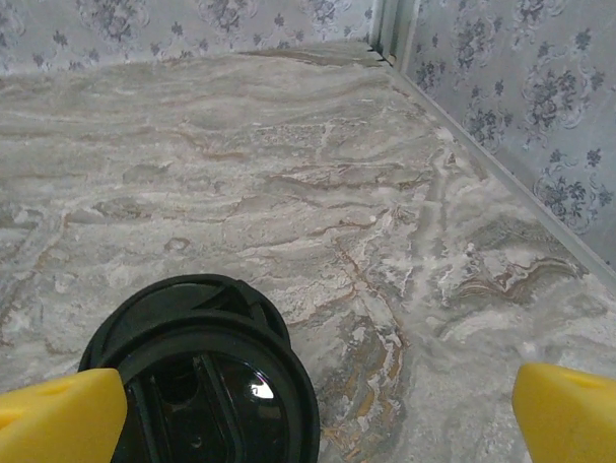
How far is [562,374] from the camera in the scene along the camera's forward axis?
0.265 feet

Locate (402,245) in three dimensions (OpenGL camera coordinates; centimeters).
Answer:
(5.9, -0.9, -24.6)

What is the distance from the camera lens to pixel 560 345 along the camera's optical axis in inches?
7.88

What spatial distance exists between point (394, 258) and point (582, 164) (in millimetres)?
193

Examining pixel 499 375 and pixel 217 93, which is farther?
pixel 217 93

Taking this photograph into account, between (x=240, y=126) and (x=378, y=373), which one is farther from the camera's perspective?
(x=240, y=126)

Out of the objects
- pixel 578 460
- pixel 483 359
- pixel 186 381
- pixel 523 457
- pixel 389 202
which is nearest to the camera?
pixel 578 460

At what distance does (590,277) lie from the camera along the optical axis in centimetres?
23.2

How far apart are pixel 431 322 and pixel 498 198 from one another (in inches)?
4.86

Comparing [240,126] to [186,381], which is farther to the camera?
[240,126]

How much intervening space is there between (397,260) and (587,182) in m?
0.190

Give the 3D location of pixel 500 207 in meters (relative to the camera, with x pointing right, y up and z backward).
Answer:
(0.134, 0.017, -0.273)

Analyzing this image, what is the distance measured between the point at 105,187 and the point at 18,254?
0.222ft

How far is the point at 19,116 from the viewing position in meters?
0.333

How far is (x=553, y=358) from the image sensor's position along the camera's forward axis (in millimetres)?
195

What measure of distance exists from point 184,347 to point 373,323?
0.342 feet

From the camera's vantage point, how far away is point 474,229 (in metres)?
0.257

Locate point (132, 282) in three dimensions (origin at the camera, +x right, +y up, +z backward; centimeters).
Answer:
(-9.8, -2.8, -22.1)

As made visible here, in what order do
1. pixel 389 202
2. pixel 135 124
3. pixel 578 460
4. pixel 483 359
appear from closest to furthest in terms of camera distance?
1. pixel 578 460
2. pixel 483 359
3. pixel 389 202
4. pixel 135 124

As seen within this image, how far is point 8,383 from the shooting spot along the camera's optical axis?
180 millimetres

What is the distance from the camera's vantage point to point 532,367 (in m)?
0.086

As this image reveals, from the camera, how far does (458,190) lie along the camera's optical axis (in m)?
0.284

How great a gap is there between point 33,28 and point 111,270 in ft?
1.062
